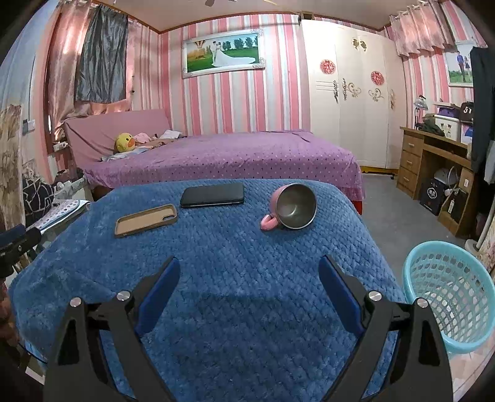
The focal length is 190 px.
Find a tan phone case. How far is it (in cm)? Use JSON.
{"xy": [146, 220], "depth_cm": 37.9}
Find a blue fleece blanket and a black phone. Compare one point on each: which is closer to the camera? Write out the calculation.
Blue fleece blanket: at (216, 262), depth ≈ 26.6 cm
Black phone: at (212, 194), depth ≈ 44.4 cm
Depths: 26.6 < 44.4
Closer: blue fleece blanket
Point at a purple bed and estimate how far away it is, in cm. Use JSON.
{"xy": [222, 155], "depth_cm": 109.2}
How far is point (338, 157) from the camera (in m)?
0.970
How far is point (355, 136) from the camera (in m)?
2.085
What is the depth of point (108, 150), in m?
1.531
